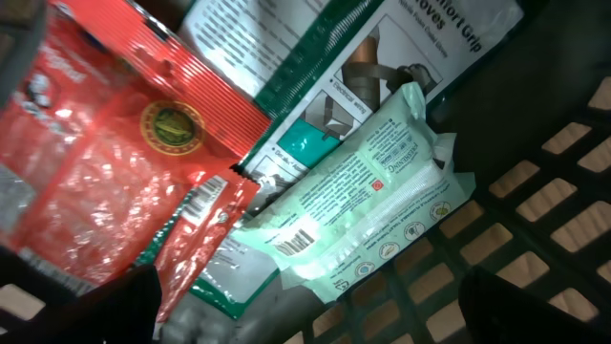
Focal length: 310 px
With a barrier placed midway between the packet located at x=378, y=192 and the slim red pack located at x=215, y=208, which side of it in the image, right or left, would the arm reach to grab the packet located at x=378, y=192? right
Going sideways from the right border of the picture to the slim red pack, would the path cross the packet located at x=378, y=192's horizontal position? yes
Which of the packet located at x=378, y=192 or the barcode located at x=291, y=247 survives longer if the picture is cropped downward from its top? the barcode
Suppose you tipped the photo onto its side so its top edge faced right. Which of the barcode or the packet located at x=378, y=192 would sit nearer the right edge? the packet
